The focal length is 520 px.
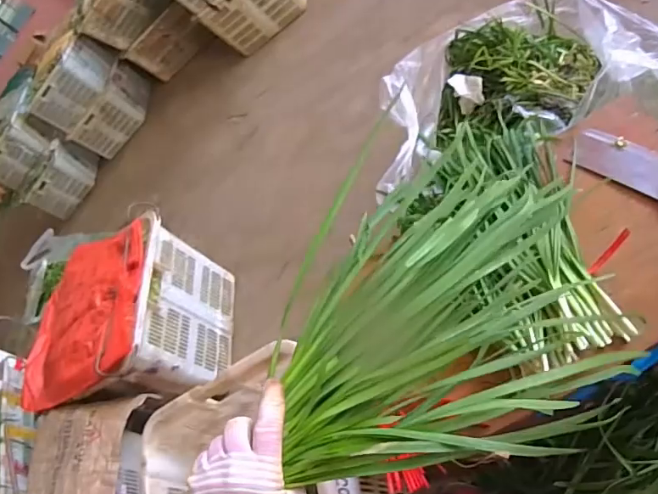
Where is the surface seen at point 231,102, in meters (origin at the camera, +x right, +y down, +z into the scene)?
(-0.446, -0.645, 2.257)

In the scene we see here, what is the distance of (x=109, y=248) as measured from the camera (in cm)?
145.0

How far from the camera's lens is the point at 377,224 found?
0.48 meters

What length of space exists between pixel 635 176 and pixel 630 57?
280 mm

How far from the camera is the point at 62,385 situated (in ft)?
4.27

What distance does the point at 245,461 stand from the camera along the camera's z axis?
364 millimetres

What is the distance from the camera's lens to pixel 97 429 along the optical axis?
1.13 metres

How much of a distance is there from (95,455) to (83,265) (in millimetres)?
652

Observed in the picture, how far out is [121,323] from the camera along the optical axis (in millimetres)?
1179

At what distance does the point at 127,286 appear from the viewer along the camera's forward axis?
124.1 centimetres

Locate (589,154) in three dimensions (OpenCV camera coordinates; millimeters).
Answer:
(376, -143, 692)

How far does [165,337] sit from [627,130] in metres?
1.13

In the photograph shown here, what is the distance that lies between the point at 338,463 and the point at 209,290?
1.19 metres

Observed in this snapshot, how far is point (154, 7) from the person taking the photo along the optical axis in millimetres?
2668

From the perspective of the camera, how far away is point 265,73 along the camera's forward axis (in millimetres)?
2276

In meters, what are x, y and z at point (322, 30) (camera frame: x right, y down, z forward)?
(-0.053, -0.977, 2.226)
